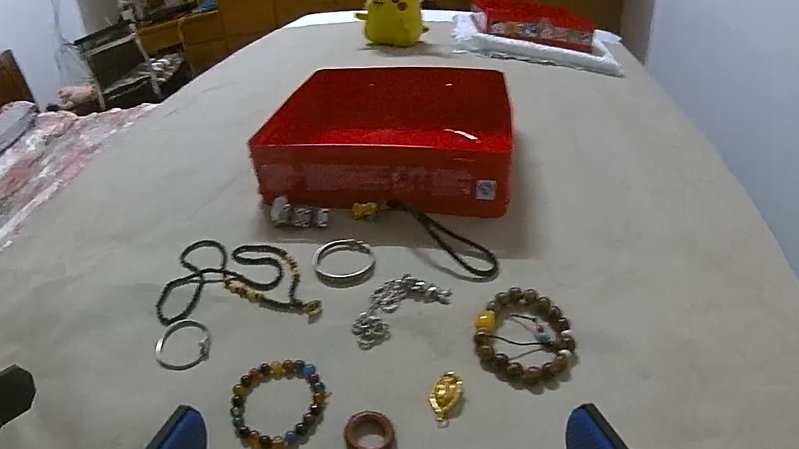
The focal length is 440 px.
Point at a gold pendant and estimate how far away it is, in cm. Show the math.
Location: (446, 393)
Endpoints: (433, 412), (458, 376)
Size in pixels = sqrt((458 - 433)^2 + (412 - 376)^2) = 44 px
Real size ≈ 2.7 cm
Distance from the camera = focal length * real size / size in pixels = 440 * 2.7 / 44 = 27.0 cm
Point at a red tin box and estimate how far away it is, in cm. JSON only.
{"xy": [419, 133], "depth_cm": 51.1}
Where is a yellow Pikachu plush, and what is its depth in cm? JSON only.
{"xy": [391, 15], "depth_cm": 75.0}
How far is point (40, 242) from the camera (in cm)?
42.6
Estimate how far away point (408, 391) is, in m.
0.27
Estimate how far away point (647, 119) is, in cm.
56.0
